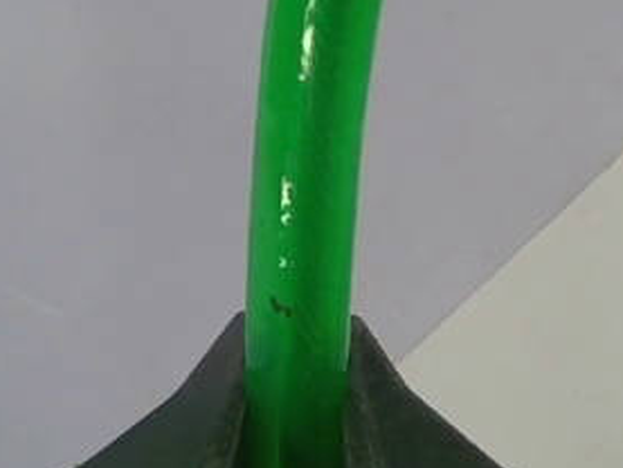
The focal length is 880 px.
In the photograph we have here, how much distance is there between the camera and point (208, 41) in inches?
21.99

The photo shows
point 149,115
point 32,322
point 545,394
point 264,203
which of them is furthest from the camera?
point 32,322

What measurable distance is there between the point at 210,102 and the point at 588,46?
25.5cm

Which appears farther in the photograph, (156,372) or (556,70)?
(156,372)

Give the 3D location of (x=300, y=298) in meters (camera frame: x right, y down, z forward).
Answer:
(-0.001, 0.007, 0.103)

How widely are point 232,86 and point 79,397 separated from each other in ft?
0.913

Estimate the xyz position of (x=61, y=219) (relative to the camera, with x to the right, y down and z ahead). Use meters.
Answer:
(-0.173, -0.010, 0.607)

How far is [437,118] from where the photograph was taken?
1.956 ft

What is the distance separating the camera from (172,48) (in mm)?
558

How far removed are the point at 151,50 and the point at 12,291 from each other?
20.8 centimetres

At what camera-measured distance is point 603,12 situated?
570mm

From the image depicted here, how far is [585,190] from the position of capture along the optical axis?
629 millimetres

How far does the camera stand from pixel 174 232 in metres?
0.621

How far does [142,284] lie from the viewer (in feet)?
2.092

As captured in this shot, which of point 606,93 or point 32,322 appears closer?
point 606,93

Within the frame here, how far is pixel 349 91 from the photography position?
10.2 cm

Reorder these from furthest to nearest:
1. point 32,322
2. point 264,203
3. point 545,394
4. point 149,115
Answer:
point 32,322
point 149,115
point 545,394
point 264,203

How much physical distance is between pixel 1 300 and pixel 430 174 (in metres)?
0.322

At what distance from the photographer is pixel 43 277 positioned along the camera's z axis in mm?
629

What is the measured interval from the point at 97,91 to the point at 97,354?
208 millimetres

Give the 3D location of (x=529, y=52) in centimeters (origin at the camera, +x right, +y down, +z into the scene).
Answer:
(14.5, -12.1, 57.9)

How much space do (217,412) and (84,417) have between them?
0.627m
